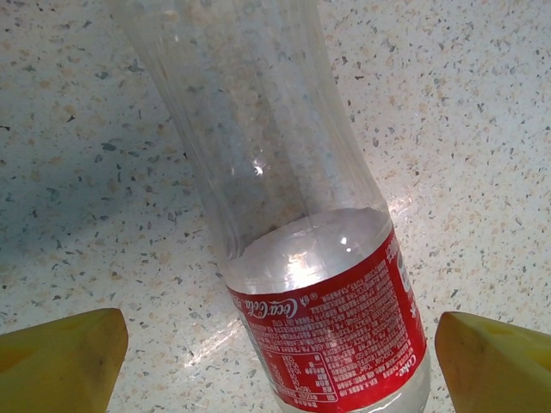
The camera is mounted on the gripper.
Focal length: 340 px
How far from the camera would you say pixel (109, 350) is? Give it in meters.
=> Roughly 0.086 m.
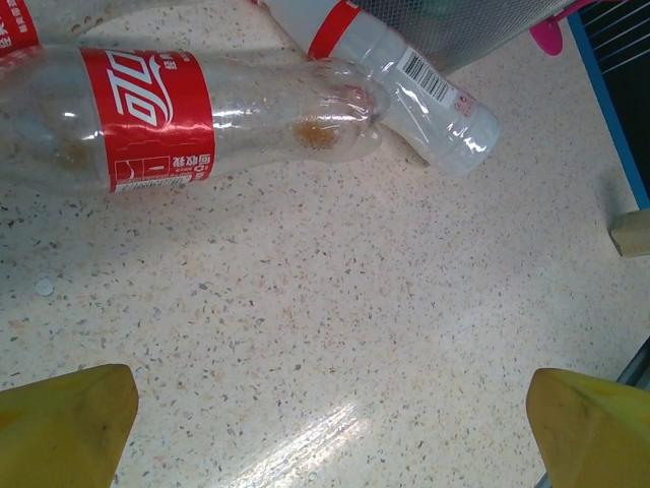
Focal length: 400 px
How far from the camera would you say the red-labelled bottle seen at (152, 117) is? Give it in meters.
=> Roughly 0.161 m.
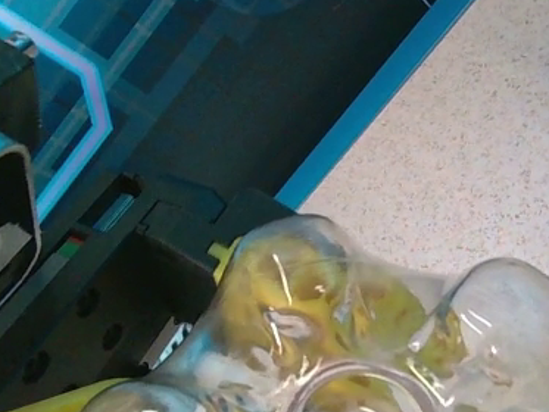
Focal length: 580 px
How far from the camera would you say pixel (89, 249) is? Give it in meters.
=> Roughly 0.138 m.
